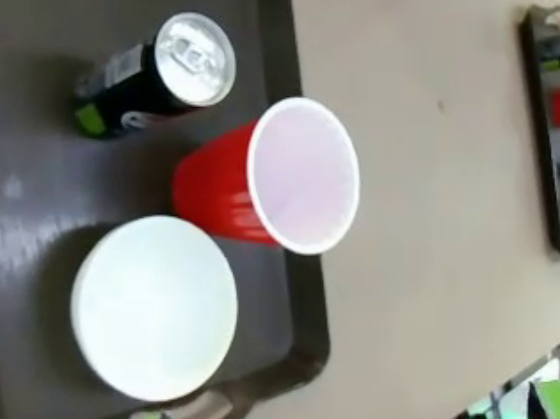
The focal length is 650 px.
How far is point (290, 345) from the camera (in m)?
0.52
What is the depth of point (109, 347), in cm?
35.0
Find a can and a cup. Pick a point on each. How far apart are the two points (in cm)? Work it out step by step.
Can: pixel (178, 73), depth ≈ 33.3 cm
Cup: pixel (274, 180), depth ≈ 44.8 cm
Gap in the image plane ≈ 7.2 cm
Depth gap = 44.8 - 33.3 = 11.5 cm
Distance = sqrt(gap in the image plane^2 + depth gap^2) = sqrt(7.2^2 + 11.5^2) = 13.6 cm
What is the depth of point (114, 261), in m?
0.36
